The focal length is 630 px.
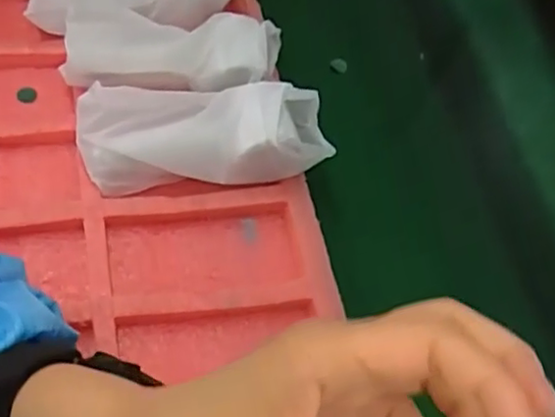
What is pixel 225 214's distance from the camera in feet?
1.591

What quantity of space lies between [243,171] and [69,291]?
0.518ft

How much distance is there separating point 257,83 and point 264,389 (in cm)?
32.5

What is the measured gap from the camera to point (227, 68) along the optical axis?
0.503m

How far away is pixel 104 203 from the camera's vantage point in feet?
1.507

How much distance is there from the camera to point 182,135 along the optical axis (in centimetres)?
46.8

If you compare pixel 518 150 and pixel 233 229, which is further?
pixel 518 150

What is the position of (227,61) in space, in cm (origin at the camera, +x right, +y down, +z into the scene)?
(-4.3, -11.4, 50.5)

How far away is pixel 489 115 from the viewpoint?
2.689 feet

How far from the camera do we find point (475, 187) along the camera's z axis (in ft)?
2.633

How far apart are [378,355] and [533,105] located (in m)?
0.653

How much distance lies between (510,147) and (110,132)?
0.507 meters

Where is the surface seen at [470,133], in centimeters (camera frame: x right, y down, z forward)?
(23.2, -8.8, 83.7)

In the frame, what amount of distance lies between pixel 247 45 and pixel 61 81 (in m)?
0.160

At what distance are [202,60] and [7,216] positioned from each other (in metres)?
0.193

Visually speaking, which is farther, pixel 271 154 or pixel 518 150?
pixel 518 150

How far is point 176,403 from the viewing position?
218mm

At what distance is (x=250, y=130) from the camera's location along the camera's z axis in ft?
1.505

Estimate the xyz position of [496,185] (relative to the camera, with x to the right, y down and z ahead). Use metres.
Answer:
(0.250, -0.022, 0.787)

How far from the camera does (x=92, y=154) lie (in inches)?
17.99
